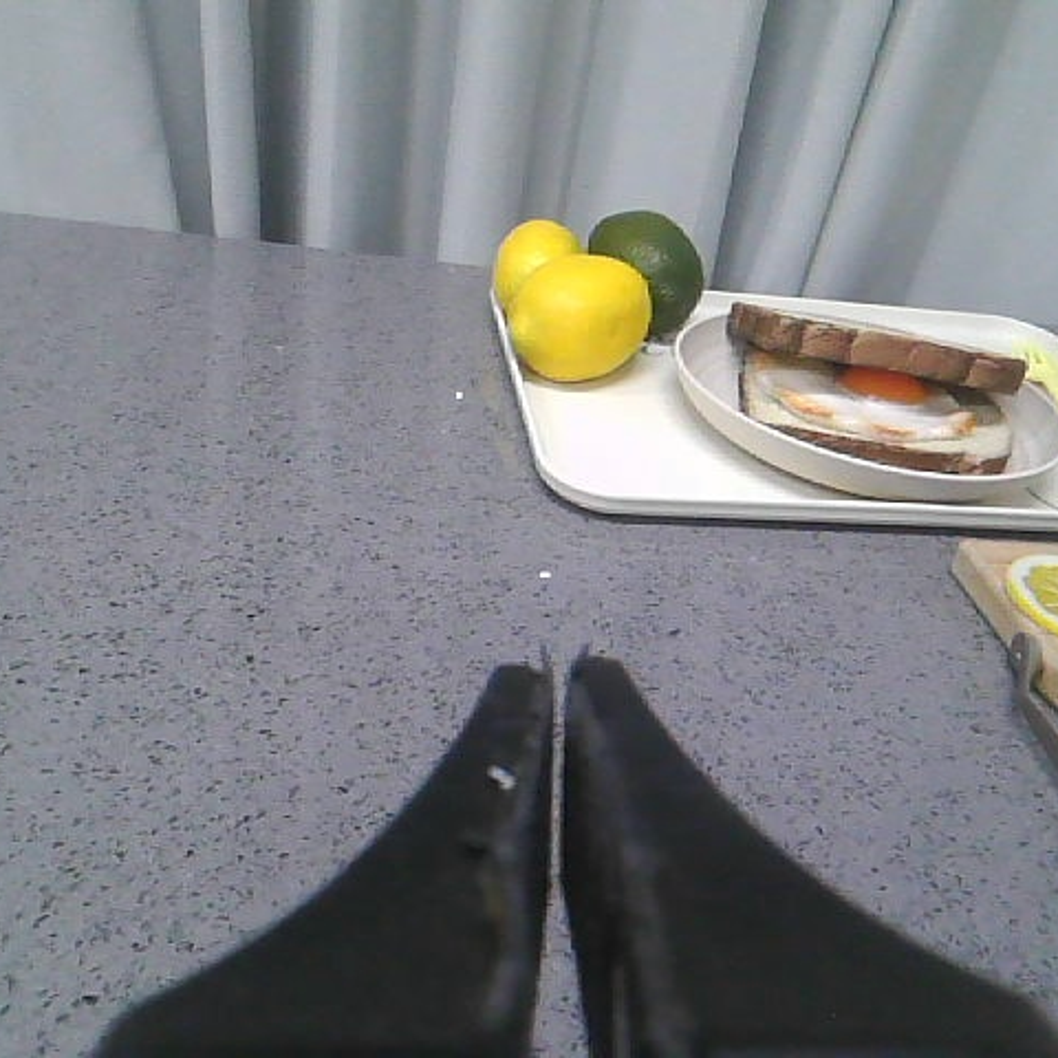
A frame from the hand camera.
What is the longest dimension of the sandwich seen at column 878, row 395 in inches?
Around 5.3 inches.
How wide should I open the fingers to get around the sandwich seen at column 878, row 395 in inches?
Around 2.5 inches.
